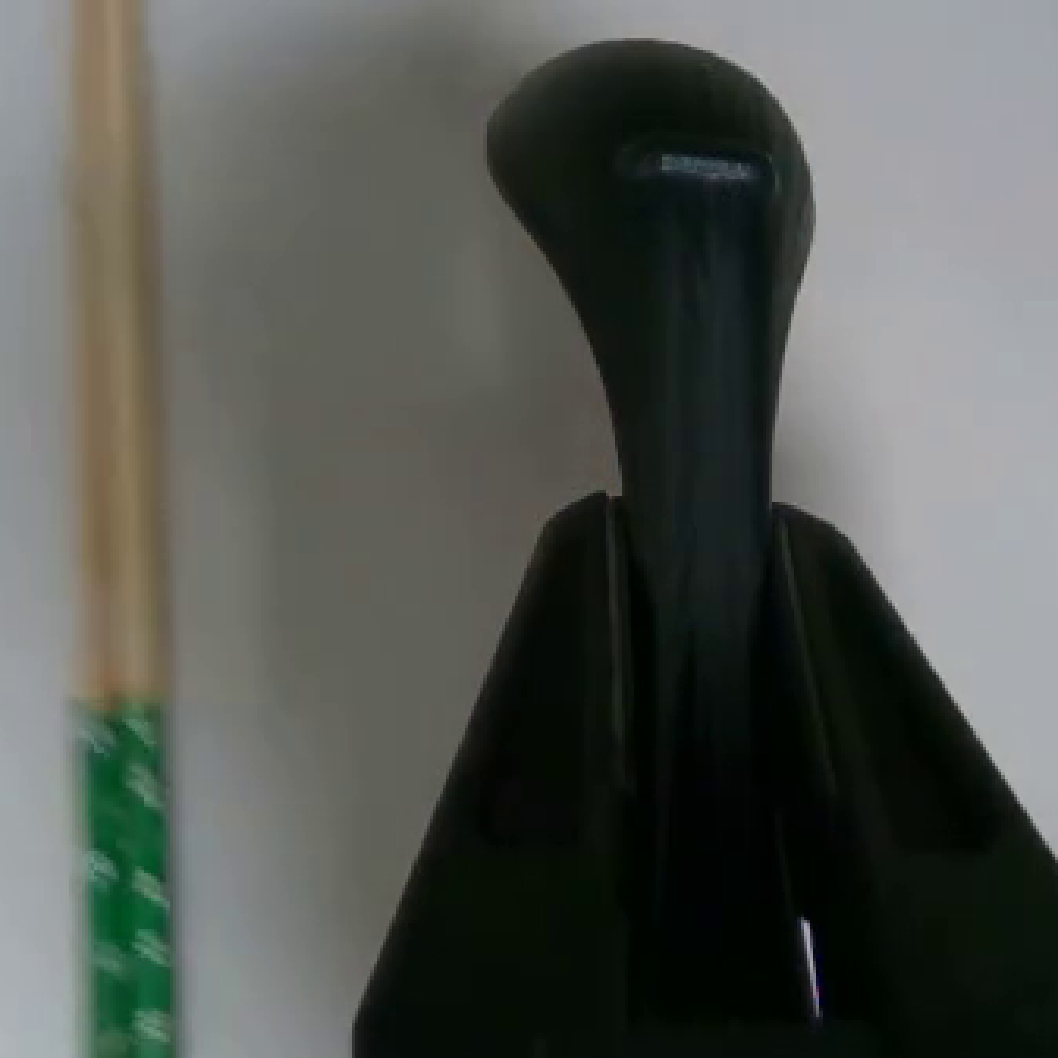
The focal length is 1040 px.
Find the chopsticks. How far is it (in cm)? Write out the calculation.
Position in the image: (108, 629)
Opposite edges: (78, 548), (163, 546)
Apparent span = √((163 − 78)² + (548 − 546)²) = 85 px
Real span ≈ 1.5 cm
Distance = focal length × real span ÷ apparent span = 1040 × 1.5 ÷ 85 = 18.4 cm
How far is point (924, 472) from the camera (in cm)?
20.7
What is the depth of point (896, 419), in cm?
20.6
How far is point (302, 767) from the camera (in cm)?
19.8
